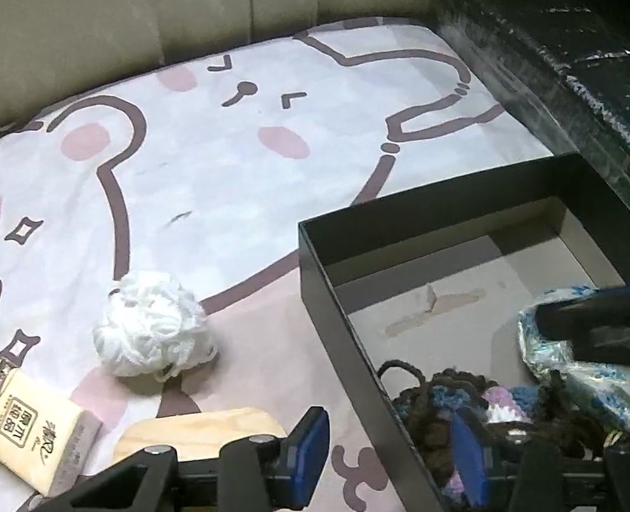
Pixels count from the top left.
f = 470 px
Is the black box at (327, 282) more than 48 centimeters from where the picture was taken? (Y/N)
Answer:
N
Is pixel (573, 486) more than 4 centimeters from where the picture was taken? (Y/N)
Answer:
Y
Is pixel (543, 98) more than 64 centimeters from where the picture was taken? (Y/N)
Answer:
N
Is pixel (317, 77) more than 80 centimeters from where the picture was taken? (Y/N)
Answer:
N
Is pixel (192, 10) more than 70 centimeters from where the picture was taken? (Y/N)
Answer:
N
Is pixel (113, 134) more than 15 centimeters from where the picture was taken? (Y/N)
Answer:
Y
